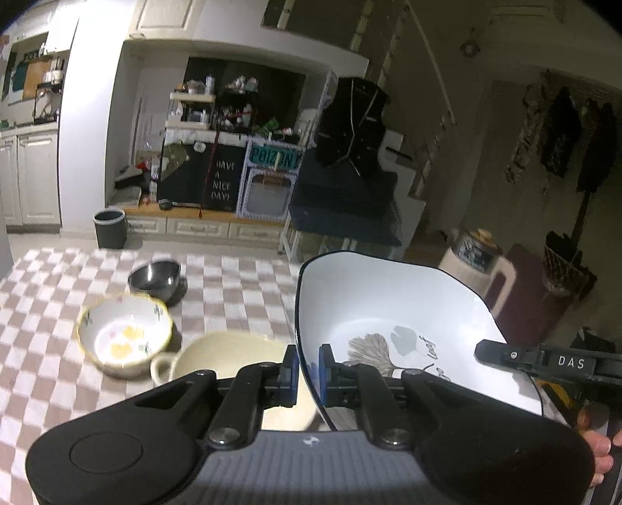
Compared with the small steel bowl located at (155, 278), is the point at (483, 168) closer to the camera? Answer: No
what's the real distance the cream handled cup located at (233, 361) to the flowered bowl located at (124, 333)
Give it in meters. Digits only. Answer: 0.2
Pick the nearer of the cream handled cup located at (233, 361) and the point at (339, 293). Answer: point at (339, 293)
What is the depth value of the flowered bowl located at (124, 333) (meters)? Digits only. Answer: 0.4
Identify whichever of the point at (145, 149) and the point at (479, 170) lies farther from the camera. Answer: point at (479, 170)
